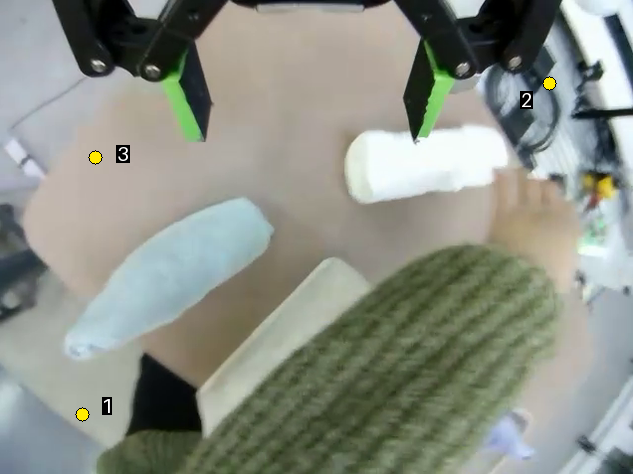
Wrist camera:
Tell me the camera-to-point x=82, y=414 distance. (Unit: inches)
50.0 inches
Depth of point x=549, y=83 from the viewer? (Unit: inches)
27.0 inches
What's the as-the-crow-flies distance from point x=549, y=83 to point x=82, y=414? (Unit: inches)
83.3 inches
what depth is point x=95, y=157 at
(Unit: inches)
14.1 inches
